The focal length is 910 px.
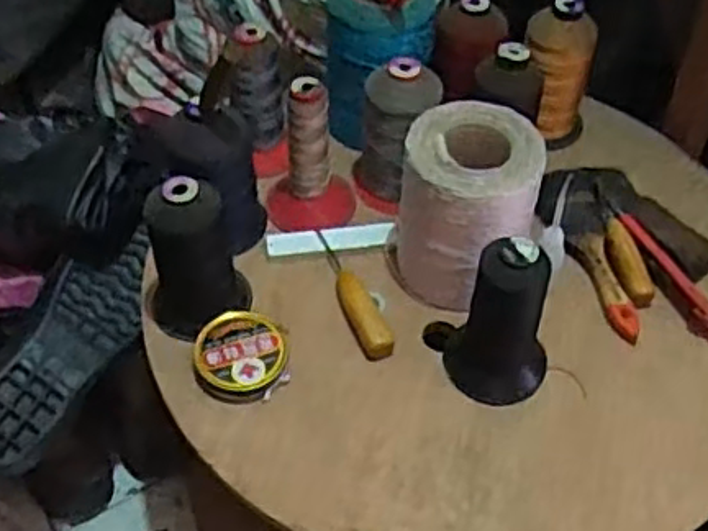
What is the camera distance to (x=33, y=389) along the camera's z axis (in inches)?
32.71

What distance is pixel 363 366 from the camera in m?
0.70

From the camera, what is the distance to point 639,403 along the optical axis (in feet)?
2.27

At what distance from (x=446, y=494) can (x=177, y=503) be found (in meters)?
0.43

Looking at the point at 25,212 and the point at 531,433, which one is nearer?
the point at 531,433

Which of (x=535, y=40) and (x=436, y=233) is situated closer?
(x=436, y=233)

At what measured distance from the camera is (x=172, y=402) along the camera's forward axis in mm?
679

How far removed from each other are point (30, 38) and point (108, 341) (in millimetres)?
453

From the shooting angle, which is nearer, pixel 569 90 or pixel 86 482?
pixel 569 90

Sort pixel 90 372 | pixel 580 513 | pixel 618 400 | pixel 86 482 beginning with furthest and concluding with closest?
pixel 86 482 → pixel 90 372 → pixel 618 400 → pixel 580 513

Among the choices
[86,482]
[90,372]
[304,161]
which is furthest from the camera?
[86,482]

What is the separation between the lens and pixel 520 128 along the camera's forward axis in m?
0.68

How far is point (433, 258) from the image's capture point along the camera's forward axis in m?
0.72

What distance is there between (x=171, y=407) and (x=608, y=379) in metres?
0.33

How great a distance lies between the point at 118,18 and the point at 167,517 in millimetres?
622

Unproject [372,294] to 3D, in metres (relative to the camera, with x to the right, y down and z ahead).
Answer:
(0.015, 0.024, 0.749)

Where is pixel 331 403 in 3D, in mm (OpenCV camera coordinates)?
(-17, 104, 684)

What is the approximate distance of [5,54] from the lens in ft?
3.56

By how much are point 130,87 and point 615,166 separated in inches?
23.91

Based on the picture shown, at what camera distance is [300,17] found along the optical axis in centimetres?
94.6

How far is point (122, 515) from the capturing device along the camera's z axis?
3.163 ft

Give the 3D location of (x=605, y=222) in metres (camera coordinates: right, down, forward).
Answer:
(0.215, -0.037, 0.777)

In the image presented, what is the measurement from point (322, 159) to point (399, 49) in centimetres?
11.3
